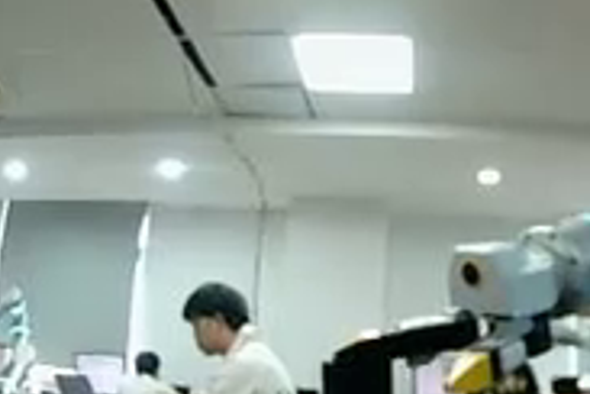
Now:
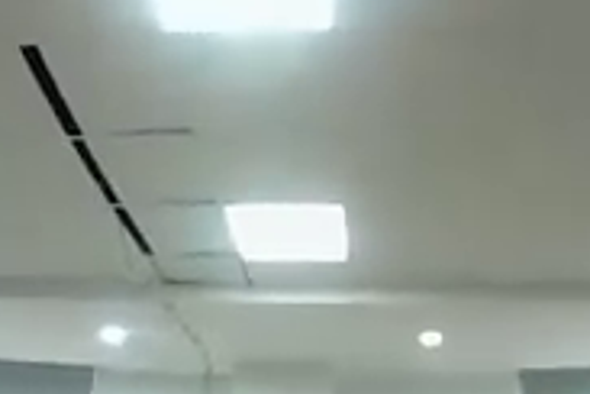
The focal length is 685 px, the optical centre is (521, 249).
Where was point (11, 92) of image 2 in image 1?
out of view
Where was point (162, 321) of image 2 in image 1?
[221, 153]
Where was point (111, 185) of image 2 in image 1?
[177, 17]
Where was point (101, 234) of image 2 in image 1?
[164, 67]
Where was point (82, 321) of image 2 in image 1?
[139, 157]
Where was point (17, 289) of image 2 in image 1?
[76, 127]
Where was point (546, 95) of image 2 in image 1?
out of view
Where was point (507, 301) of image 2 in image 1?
[567, 142]
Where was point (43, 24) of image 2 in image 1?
out of view
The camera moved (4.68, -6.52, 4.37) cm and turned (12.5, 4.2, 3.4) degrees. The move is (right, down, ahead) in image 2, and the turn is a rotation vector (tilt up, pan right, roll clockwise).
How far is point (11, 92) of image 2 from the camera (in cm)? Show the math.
In image 1: out of view, so can't triangulate
Estimated depth ~ 207.4 cm
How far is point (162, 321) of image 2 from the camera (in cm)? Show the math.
In image 1: (221, 153)
Lens distortion: too large to triangulate
Estimated depth ~ 408.9 cm
